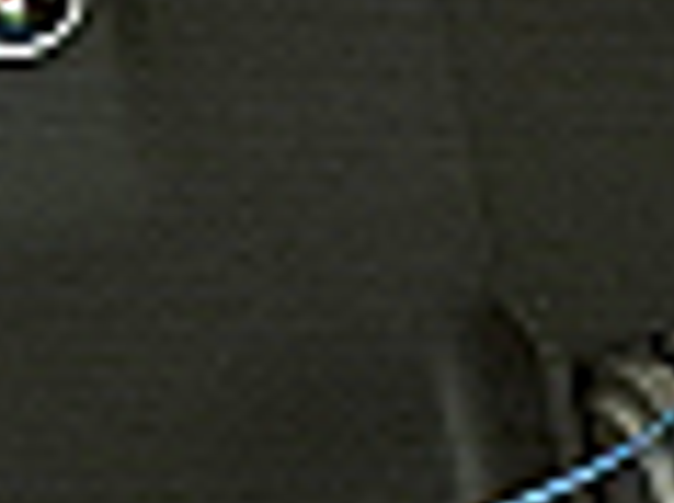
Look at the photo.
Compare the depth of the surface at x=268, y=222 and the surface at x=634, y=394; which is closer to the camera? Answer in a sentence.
The closer one is the surface at x=634, y=394.

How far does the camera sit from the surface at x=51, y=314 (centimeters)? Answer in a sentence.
The depth is 41.3 centimeters.

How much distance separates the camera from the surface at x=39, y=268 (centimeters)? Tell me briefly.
Around 41.8 centimeters.

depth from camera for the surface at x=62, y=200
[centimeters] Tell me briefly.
Maybe 42.5 centimeters.

